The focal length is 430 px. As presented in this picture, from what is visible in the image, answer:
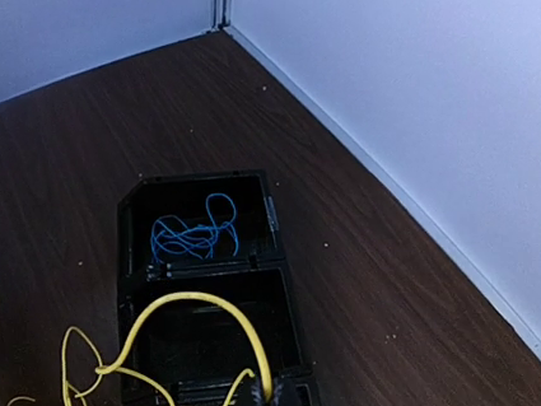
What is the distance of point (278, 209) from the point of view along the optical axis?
56.9cm

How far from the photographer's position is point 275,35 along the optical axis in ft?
2.423

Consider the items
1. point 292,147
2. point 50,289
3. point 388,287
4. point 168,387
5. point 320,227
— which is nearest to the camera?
point 168,387

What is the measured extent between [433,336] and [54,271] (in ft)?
1.515

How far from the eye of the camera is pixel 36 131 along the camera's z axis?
600mm

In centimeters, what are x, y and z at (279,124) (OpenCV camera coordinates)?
(1.4, -12.3, 66.5)

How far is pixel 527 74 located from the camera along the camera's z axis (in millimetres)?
384

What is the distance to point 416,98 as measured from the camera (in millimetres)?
532

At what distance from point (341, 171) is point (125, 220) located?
1.026 feet

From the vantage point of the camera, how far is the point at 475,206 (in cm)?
52.1

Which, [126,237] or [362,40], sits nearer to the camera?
[126,237]

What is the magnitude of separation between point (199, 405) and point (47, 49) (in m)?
0.647

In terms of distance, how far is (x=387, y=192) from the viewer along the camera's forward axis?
0.604m

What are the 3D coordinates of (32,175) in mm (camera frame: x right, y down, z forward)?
(-339, -35, 552)

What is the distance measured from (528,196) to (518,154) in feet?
0.169

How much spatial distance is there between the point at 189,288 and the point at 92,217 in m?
0.190

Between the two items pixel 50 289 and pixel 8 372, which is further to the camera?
pixel 50 289

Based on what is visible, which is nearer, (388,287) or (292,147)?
(388,287)

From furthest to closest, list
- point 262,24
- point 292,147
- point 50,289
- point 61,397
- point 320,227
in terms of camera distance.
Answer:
point 262,24
point 292,147
point 320,227
point 50,289
point 61,397

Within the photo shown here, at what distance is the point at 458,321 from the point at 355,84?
0.366m

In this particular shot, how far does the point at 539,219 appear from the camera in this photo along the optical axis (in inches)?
17.31

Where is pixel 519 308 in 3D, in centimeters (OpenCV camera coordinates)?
(33.7, 14.8, 50.9)

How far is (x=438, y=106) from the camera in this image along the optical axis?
1.668 feet
